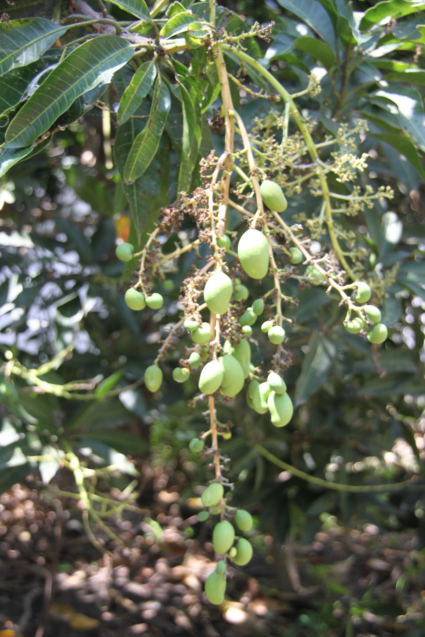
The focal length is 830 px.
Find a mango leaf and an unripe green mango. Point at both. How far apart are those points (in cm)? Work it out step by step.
Mango leaf: at (67, 87), depth ≈ 73.4 cm
Unripe green mango: at (253, 253), depth ≈ 68.2 cm
Offset across the image ≈ 22.2 cm
Depth offset = 73.4 - 68.2 = 5.2 cm
Total distance = √(offset across the image² + depth offset²) = √(22.2² + 5.2²) = 22.8 cm
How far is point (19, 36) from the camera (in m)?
0.765
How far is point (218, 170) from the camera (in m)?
0.733
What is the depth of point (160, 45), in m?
0.788
